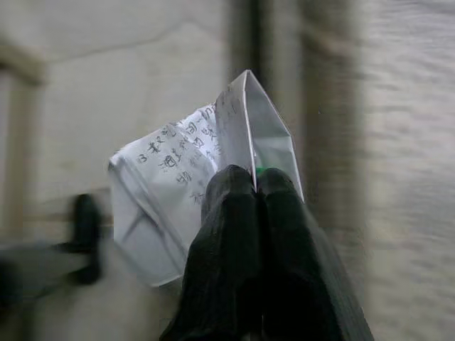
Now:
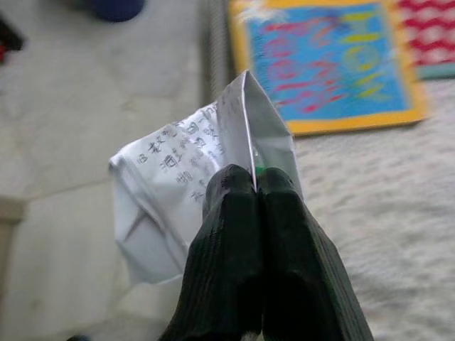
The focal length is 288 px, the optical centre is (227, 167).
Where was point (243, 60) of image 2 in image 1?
out of view
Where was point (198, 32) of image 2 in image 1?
out of view
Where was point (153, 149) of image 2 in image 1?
moved
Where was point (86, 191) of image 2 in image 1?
[108, 57]
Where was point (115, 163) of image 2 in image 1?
moved
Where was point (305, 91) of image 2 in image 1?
out of view
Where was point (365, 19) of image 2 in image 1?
out of view
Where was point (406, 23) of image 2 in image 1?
out of view
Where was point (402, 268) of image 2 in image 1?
out of view
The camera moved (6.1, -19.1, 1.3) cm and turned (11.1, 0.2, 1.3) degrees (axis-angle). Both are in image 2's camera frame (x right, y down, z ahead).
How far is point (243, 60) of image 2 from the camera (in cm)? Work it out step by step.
Same point in image 1: out of view, so can't triangulate
Depth ~ 29.8 cm
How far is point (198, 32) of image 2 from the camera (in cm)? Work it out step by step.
Same point in image 1: out of view, so can't triangulate
Depth ~ 85.5 cm
